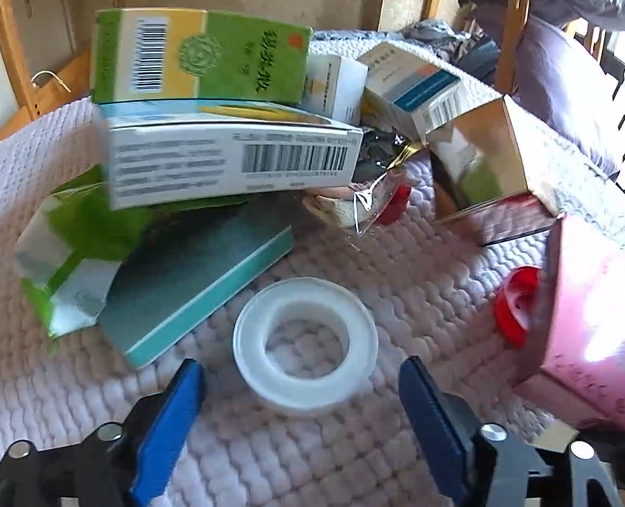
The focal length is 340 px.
Does the camera see the spot at (126, 228) at a greater distance than the spot at (532, 249)?
[A] No
[B] Yes
Answer: A
depth check: the spot at (236, 216) beyond the spot at (233, 347)?
[A] No
[B] Yes
Answer: B
What's the distance from my viewpoint to the spot at (400, 182)?
[A] 16.5 cm
[B] 8.9 cm
Answer: A
Depth to the spot at (493, 186), please.
[A] 3.2 cm
[B] 1.6 cm
[C] 6.2 cm
[D] 12.1 cm
Answer: D
What's the z-distance of the spot at (345, 251) from the camera?
[A] 16.3 cm
[B] 11.6 cm
Answer: A
